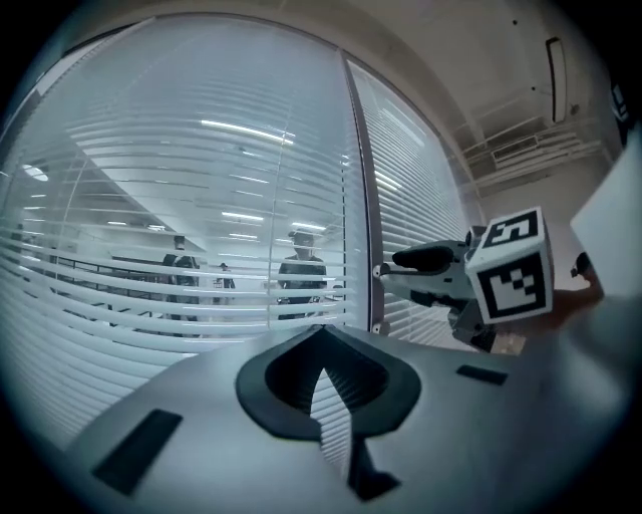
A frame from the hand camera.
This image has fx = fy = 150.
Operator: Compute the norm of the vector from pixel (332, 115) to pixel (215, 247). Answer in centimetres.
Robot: Pixel (332, 115) and pixel (215, 247) sit about 36.2 cm from each other.
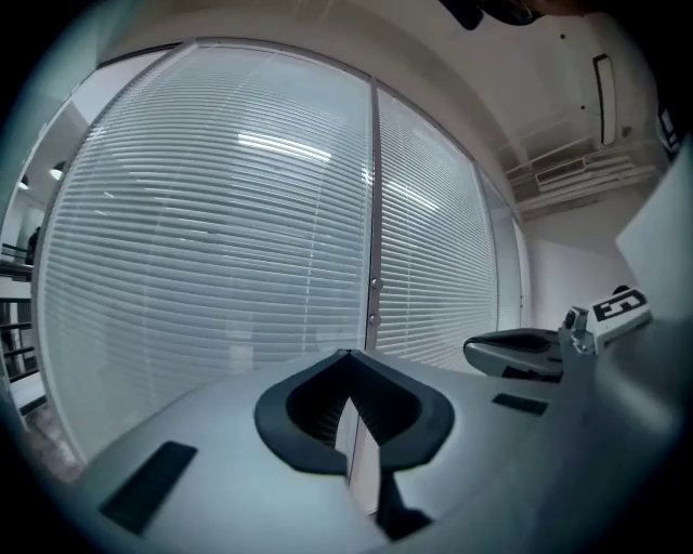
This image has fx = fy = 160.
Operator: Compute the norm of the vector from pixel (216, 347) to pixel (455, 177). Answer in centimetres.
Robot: Pixel (216, 347) and pixel (455, 177) sit about 123.9 cm from each other.
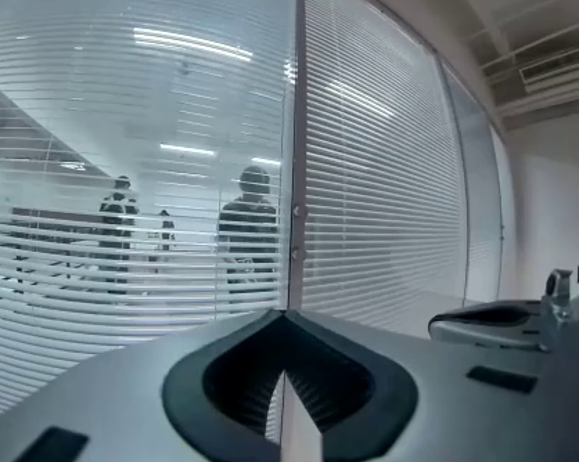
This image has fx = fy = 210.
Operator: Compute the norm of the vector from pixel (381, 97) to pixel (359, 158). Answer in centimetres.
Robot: Pixel (381, 97) and pixel (359, 158) sit about 29.4 cm from each other.
